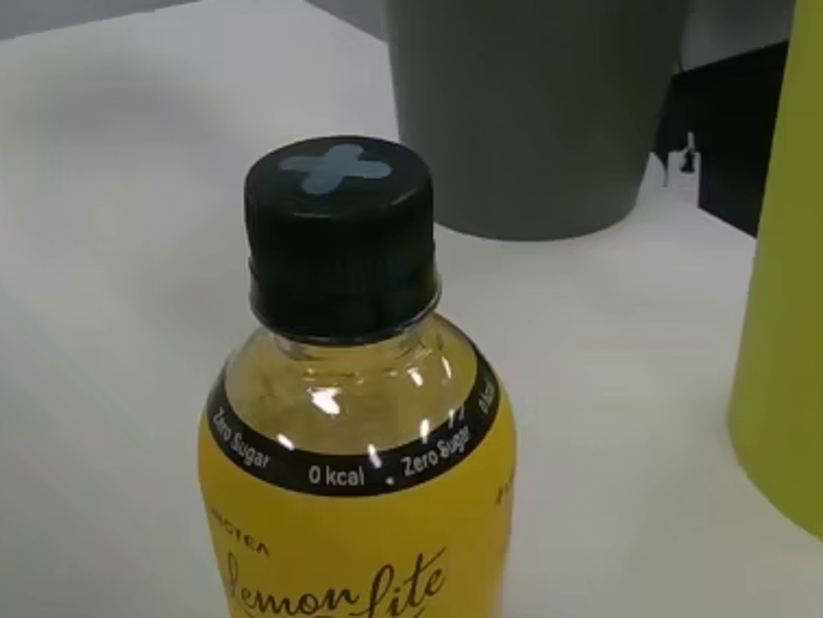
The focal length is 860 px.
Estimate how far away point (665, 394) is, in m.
0.417
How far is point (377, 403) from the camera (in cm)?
14.4
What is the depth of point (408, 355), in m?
0.145
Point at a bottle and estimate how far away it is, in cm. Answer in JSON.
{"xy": [355, 486], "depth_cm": 14.4}
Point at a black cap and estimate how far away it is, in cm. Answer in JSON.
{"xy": [327, 240], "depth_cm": 12.7}
